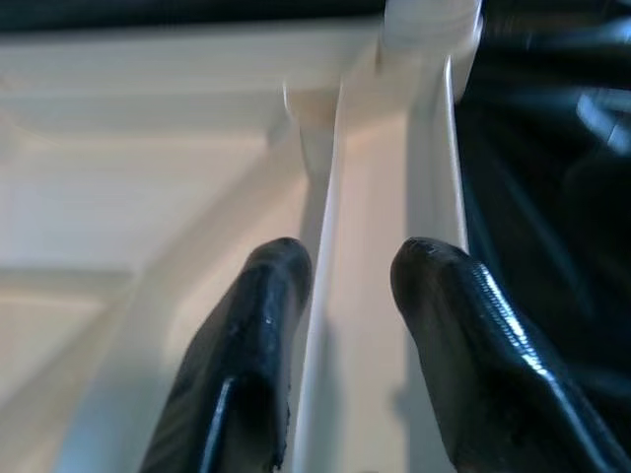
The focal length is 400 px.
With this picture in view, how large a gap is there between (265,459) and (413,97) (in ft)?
0.629

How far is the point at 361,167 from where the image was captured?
194mm

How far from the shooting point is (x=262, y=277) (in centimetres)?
7.6

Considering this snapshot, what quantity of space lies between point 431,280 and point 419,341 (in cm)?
1.7

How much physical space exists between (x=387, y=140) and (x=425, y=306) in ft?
0.458

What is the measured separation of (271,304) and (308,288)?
26mm

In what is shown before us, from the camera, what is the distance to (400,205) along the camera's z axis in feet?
0.589

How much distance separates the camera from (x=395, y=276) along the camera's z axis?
0.100 meters

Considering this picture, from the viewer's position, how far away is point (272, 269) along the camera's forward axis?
0.079 metres

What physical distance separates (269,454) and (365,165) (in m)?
0.152

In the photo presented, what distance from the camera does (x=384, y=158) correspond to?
0.197 m

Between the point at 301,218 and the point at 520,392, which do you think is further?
the point at 301,218

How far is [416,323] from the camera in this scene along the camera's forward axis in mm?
88

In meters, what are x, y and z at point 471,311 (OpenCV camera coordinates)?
(0.025, 0.012, 0.064)

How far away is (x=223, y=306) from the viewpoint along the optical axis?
7.1 centimetres

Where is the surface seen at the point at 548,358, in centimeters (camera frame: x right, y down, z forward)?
(3.4, 1.8, 5.8)

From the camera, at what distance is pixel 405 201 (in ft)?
0.594

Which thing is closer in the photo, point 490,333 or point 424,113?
point 490,333

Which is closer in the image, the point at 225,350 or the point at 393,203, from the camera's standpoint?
the point at 225,350

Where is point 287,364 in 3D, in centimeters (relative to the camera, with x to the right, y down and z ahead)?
(-0.5, 2.2, 6.8)
